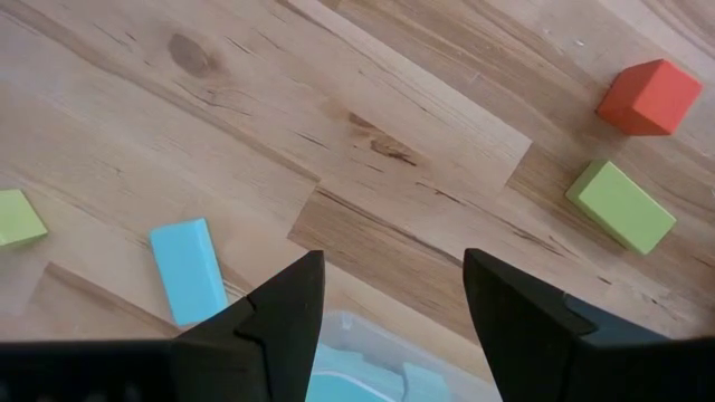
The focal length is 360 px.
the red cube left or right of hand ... right
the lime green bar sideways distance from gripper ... right by 14.7 cm
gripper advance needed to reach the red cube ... 10.8 cm
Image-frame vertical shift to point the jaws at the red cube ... up
